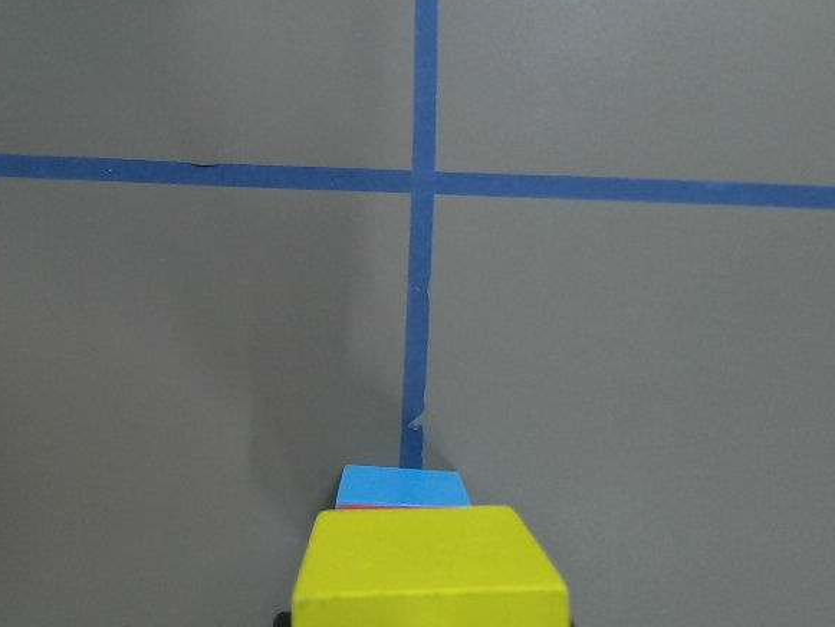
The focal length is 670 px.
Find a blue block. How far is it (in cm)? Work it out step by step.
Position in the image: (404, 483)
Edges: (338, 486), (463, 485)
Size in the image = √((463 − 338)² + (486 − 485)²) = 125 px
Real size ≈ 5.0 cm
Distance from the camera = focal length × real size / size in the image = 670 × 5.0 / 125 = 26.8 cm
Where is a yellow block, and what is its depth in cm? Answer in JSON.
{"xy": [431, 567], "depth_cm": 14.8}
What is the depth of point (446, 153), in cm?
28.9
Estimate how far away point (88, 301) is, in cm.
29.1
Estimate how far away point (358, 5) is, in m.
0.29
